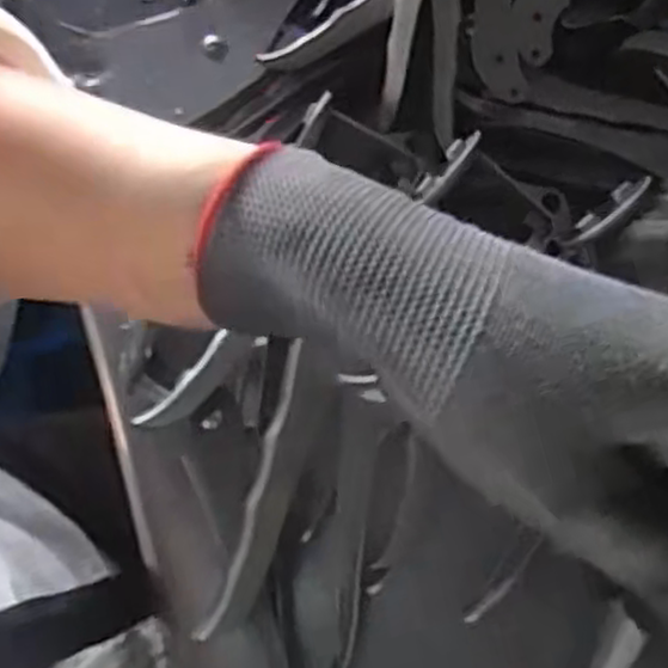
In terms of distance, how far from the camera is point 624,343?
0.18m

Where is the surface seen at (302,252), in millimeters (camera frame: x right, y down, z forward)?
(-7, -20, 203)

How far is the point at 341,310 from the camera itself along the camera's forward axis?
0.20 metres

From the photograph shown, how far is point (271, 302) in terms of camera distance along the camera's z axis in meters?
0.21

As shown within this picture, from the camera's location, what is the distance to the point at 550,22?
0.36 metres

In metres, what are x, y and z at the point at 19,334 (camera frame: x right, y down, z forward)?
(-0.354, -0.008, 1.023)

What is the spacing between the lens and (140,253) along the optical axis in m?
0.23

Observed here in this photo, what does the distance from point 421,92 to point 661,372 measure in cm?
22.3

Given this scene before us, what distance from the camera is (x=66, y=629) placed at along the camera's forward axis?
336 mm

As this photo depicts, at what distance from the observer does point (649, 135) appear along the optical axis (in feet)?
1.18

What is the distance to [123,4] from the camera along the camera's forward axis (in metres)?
0.44

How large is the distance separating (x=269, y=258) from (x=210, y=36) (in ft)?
0.85

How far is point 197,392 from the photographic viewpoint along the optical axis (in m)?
0.34

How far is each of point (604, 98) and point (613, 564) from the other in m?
0.24

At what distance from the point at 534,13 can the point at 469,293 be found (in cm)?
21.8

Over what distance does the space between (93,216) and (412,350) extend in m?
0.09

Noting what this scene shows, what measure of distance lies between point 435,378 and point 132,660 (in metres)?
0.25

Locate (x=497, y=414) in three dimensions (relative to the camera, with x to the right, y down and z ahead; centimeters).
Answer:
(3.6, 1.6, 18.6)
